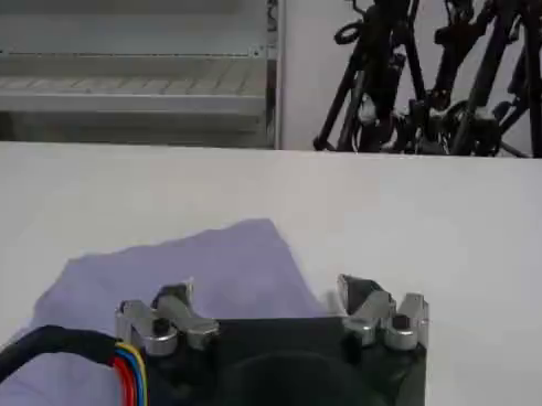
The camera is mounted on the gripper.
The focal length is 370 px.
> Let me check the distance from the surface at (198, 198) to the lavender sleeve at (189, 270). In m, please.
0.093 metres
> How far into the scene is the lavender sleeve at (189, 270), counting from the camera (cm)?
24.1 centimetres
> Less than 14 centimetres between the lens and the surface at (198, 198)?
No
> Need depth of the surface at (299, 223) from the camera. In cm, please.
29.0 centimetres
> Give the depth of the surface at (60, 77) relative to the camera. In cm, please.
90.7 centimetres
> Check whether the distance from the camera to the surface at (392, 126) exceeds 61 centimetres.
Yes
